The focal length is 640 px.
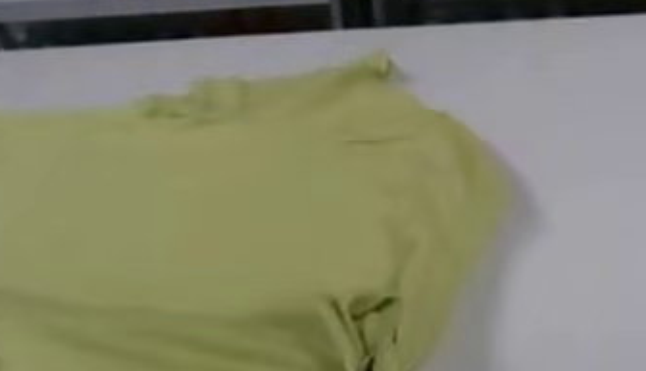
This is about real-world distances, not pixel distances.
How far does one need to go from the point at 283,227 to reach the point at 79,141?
0.646 feet

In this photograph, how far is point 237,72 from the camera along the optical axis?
21.18 inches

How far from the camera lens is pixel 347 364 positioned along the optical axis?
26.0cm

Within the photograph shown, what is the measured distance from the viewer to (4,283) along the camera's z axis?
1.048ft

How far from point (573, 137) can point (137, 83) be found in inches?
13.73

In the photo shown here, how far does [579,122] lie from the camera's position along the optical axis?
397mm

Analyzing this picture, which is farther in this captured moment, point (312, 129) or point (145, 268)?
point (312, 129)

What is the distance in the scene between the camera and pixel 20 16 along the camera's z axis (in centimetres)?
120.7

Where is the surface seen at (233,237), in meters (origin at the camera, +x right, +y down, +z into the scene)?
(-0.046, 0.028, 0.336)

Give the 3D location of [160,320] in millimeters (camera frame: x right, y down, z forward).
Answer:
(-71, 60, 283)

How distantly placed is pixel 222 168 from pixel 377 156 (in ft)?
0.314

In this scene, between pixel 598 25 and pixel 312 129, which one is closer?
pixel 312 129

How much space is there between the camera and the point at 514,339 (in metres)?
0.250

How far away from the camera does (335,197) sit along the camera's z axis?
35.4 cm

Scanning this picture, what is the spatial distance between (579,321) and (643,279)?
4.2cm

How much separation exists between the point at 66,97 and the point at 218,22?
0.760 m

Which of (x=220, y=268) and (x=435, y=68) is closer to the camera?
(x=220, y=268)

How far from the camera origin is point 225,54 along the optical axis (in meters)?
0.580

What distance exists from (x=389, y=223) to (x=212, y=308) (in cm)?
9.9

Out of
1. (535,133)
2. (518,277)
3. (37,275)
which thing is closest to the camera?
(518,277)

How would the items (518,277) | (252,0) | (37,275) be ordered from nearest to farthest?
(518,277), (37,275), (252,0)

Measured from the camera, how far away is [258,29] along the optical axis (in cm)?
126.6

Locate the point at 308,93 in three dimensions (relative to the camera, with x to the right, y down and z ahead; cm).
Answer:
(-0.9, -6.6, 47.7)
